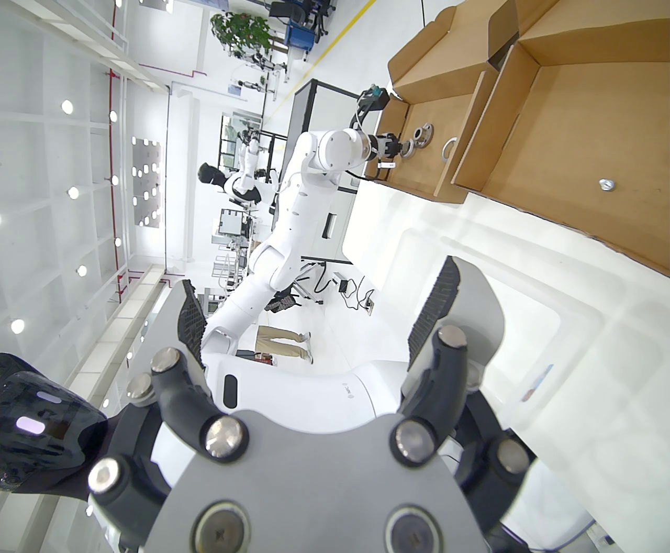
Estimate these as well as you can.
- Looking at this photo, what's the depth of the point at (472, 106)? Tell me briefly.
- The point at (472, 106) appears at a camera distance of 386mm.
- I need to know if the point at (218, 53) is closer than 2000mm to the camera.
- no
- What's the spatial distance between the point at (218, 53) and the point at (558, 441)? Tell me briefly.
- Measured in 3D, the distance from the point at (218, 53) to the point at (558, 441) is 6405mm.
